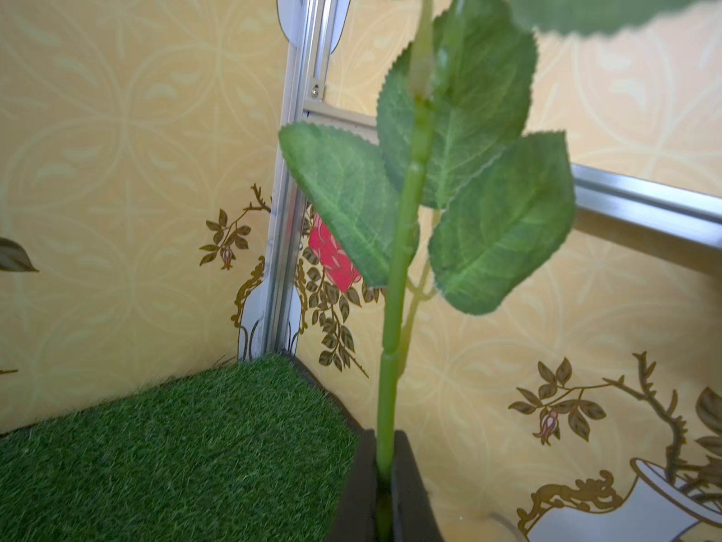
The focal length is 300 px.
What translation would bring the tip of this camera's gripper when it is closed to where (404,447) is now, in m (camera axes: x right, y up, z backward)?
(0.006, 0.005, 0.010)

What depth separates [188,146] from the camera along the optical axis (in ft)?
1.289

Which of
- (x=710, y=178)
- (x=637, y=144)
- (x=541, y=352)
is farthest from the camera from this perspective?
(x=541, y=352)

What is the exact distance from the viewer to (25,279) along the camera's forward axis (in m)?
0.335

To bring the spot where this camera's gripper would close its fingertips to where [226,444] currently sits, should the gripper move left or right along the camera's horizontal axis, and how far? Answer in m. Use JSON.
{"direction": "left", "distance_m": 0.178}

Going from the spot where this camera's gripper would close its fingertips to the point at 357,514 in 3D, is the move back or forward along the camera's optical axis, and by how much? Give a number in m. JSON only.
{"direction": "back", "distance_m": 0.032}

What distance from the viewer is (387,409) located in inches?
3.21

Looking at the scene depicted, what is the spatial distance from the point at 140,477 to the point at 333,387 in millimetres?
254

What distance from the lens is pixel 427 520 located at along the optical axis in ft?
0.200

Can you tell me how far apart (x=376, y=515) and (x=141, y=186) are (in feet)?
1.402

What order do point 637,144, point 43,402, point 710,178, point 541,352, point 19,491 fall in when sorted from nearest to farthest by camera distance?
point 710,178, point 637,144, point 541,352, point 19,491, point 43,402

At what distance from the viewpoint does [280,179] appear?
491 mm

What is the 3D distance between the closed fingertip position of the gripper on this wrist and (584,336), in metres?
0.266

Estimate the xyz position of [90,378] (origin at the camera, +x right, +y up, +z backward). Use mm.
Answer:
(-350, -131, -417)

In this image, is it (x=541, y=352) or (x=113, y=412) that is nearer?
(x=541, y=352)

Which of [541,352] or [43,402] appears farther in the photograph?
[43,402]

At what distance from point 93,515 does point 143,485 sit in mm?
40

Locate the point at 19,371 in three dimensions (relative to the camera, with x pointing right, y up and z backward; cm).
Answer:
(-37.8, -10.4, -36.2)

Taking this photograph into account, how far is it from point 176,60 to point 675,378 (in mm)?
560

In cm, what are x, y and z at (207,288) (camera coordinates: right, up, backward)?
(-23.7, -2.6, -48.9)

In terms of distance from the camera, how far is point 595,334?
0.263 metres

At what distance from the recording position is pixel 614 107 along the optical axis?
0.242 meters

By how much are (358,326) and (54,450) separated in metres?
0.366

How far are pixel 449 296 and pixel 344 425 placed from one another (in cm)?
44.3

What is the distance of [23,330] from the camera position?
0.351m

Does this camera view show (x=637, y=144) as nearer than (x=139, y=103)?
Yes

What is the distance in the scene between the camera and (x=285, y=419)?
451mm
